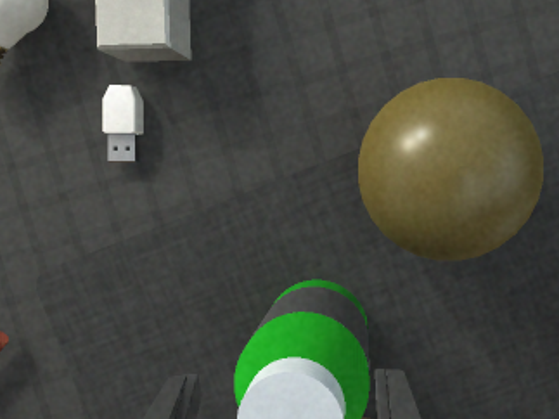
Operator: Say the depth of the ball seen at (450, 168).
Robot: 19.1 cm
Operator: Let me know how far beyond the bottle seen at (303, 378) the plug seen at (123, 122) sits along the viewing direction.
Robot: 9.4 cm
Operator: Measure the straight-line distance from the ball seen at (450, 168) to the spot at pixel (106, 390).
Robot: 18.7 cm
